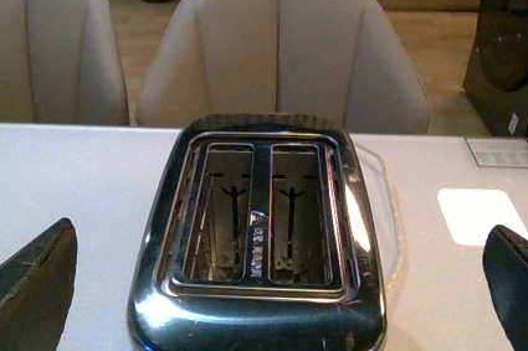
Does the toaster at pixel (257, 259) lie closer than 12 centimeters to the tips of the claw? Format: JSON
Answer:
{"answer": false}
